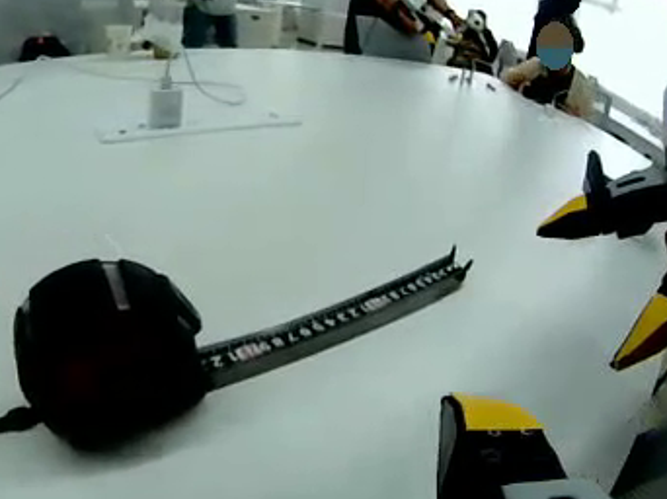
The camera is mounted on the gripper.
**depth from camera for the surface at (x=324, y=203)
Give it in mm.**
About 422 millimetres

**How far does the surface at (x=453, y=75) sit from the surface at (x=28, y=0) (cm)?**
About 149.6 centimetres

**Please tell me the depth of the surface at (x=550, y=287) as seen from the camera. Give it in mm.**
About 392 millimetres

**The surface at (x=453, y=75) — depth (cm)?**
About 148.7 centimetres

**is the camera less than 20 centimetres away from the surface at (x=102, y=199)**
No

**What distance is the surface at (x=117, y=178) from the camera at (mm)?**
About 376 millimetres

